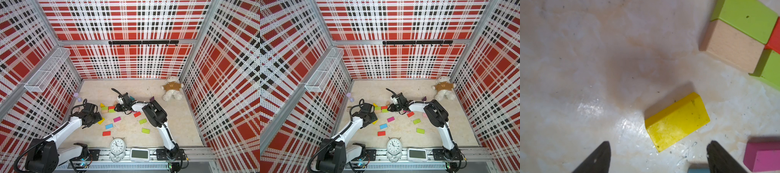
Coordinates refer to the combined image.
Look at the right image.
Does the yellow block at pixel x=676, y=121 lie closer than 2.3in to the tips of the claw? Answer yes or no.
yes
